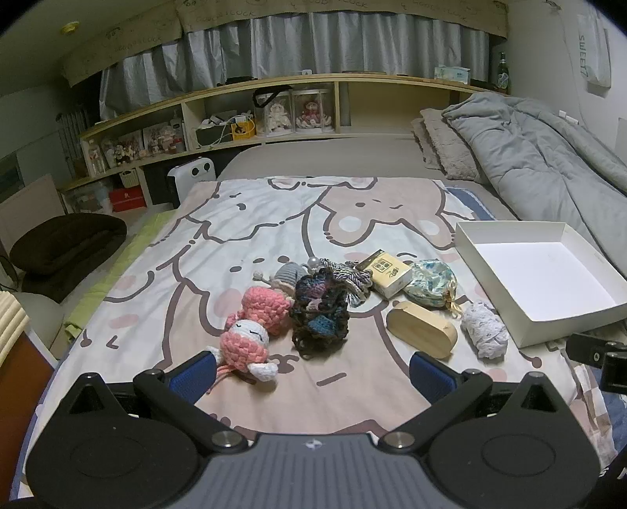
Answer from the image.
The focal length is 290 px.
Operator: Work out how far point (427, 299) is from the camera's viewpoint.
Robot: 38.6 cm
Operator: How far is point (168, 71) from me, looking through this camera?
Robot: 114.9 cm
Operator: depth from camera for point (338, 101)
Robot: 106.4 cm
